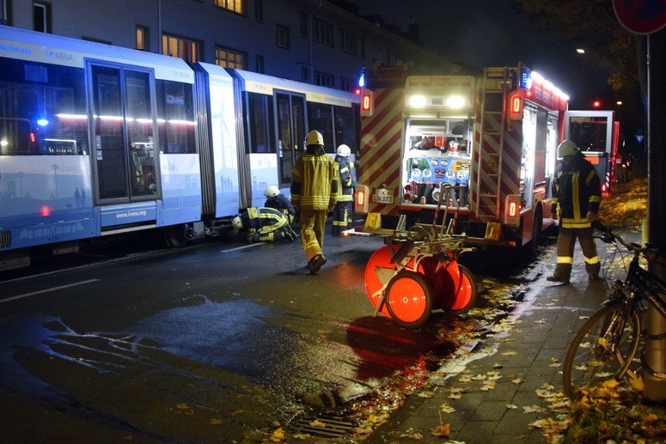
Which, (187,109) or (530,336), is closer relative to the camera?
(530,336)

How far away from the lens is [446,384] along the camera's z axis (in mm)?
5807

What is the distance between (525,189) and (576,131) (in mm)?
4936

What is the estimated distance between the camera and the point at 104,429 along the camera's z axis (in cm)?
476

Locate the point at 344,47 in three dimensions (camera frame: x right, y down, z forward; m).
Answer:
(0.68, -10.72, 43.12)

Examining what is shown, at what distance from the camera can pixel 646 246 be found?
483 centimetres

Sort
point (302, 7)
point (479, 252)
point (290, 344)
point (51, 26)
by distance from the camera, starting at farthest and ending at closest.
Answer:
point (302, 7)
point (51, 26)
point (479, 252)
point (290, 344)

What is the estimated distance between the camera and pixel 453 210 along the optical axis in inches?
447

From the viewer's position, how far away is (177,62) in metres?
13.8

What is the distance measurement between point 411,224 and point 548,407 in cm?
691

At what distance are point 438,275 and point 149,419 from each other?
404 centimetres

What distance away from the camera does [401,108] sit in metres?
11.8

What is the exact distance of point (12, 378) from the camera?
569 centimetres

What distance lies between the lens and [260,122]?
54.4ft

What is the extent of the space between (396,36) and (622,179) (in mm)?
20052

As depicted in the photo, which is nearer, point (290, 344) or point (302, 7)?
point (290, 344)

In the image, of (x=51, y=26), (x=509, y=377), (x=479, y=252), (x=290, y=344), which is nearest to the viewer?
(x=509, y=377)

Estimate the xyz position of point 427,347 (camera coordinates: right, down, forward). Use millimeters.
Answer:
(932, 1239, 7006)

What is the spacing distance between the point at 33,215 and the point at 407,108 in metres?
6.18

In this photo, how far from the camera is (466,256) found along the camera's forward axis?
12649 mm

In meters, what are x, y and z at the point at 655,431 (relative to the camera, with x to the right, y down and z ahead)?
(1.88, 1.22, 4.19)

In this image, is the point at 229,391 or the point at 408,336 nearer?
the point at 229,391

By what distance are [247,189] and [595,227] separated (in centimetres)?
1100
